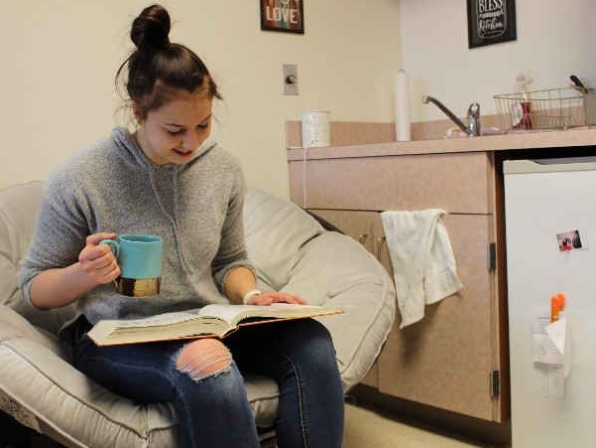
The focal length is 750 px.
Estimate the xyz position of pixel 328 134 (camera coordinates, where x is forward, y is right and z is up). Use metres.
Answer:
(2.60, 0.11, 0.31)

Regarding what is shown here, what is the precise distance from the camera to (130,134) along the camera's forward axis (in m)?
1.51

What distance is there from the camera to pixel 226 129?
2.46 m

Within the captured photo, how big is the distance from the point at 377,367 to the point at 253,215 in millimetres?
624

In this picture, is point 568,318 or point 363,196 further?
point 363,196

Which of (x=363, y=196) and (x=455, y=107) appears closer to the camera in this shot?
(x=363, y=196)

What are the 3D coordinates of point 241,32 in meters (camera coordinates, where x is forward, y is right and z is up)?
(2.48, -0.19, 0.64)

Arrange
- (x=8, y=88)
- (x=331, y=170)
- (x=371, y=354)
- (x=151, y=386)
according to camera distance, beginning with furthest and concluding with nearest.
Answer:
(x=331, y=170) → (x=8, y=88) → (x=371, y=354) → (x=151, y=386)

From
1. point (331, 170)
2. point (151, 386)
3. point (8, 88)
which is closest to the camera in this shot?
point (151, 386)

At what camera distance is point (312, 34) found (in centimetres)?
269

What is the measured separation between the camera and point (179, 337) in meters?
1.24

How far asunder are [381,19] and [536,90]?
735 mm

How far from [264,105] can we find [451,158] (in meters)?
0.75

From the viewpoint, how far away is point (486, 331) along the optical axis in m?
2.05

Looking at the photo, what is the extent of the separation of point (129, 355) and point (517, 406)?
1.11 m

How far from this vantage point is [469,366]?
82.3 inches

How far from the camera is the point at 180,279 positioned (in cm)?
151

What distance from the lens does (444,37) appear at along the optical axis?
281 centimetres

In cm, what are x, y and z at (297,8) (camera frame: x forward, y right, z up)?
(263, 0, 76)

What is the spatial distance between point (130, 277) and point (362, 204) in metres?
1.16

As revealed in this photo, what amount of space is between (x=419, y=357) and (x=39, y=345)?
1.20 m

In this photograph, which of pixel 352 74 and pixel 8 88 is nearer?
pixel 8 88

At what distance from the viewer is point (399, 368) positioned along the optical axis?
2281 millimetres
